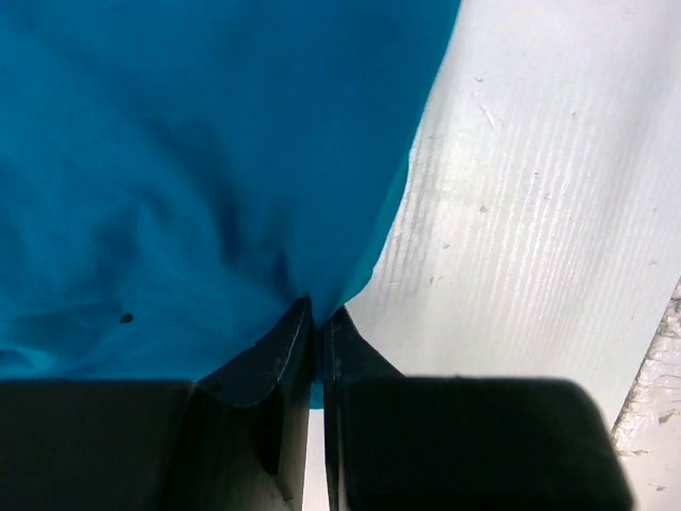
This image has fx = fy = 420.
[INFO] the surface at (19, 241)-to-surface at (572, 306) depth gap: 5cm
[INFO] depth to the surface at (590, 223): 18cm
[INFO] the surface at (460, 308) camera distance: 18cm
[INFO] distance camera to the surface at (298, 414): 9cm
[INFO] measured depth of the surface at (168, 178): 13cm
[INFO] viewer distance to the surface at (485, 148): 16cm
